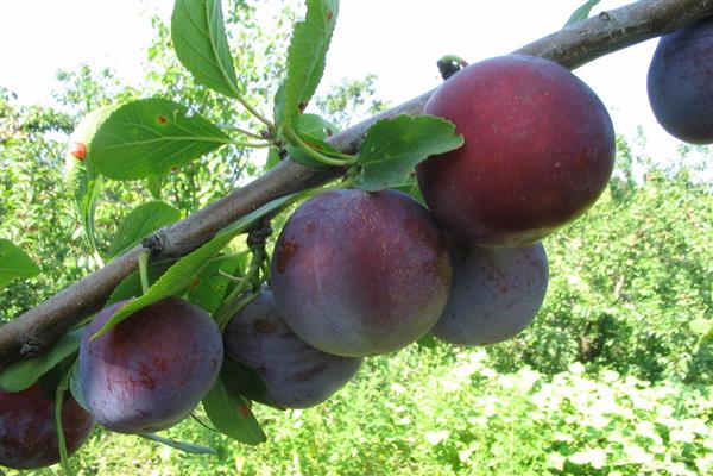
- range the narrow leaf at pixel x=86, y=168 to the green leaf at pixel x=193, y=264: 0.121 m.
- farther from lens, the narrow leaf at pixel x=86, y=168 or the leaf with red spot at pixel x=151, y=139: The narrow leaf.
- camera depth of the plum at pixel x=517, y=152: 0.246 m.
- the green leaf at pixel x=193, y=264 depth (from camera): 0.266 m.
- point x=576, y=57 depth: 0.284 m.
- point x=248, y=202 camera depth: 0.292 m.
